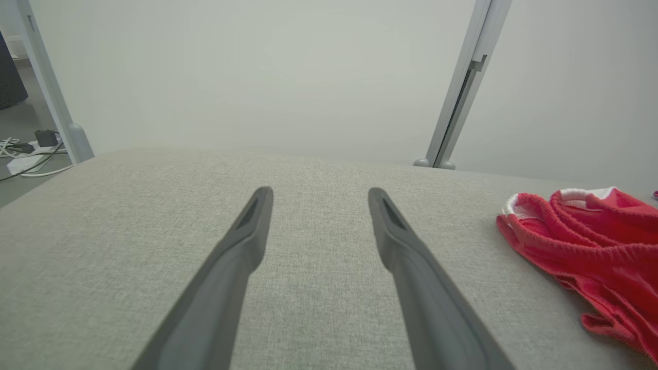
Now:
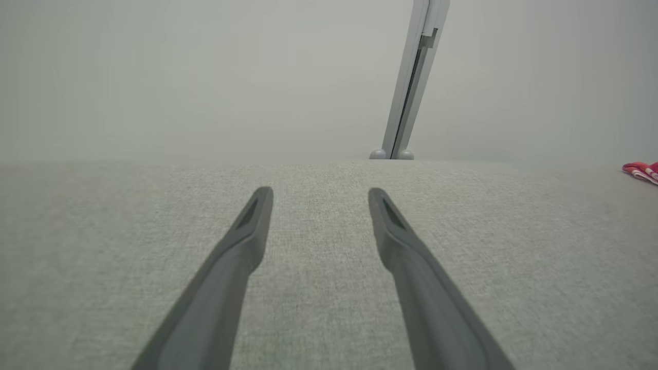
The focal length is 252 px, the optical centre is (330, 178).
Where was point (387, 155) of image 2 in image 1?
[430, 164]
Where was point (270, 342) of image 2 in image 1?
[356, 263]
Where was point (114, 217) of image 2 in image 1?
[248, 188]
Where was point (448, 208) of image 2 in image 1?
[475, 207]
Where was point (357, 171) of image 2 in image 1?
[406, 174]
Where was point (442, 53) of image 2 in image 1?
[490, 76]
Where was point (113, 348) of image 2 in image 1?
[272, 254]
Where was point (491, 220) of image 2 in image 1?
hidden
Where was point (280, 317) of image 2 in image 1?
[361, 252]
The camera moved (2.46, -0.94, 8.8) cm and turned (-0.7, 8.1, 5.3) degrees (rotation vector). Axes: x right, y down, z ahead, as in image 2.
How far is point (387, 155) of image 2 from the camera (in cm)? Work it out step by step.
Same point in image 1: (430, 164)
Lens distortion: small
Without the rotation = (430, 164) rotated by (0.7, -8.1, -5.3) degrees = (389, 154)
Parallax in x = 389 − 387 = 2 px, too small to triangulate
Depth by eye ≈ 60.1 cm
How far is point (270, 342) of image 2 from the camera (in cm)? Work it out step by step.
Same point in image 1: (356, 263)
Lens distortion: small
Without the rotation = (356, 263) rotated by (0.7, -8.1, -5.3) degrees = (328, 258)
Parallax in y = 258 − 342 = -84 px
Pixels from centre = 258 − 178 = 80 px
Depth = (focal length × move down − pixels from centre × move ahead) / parallax = (252 × (-0.94) − 80 × 8.8) / (-84) = (-236.88 − 704) / (-84) = -940.88 / (-84) = 11.2 cm
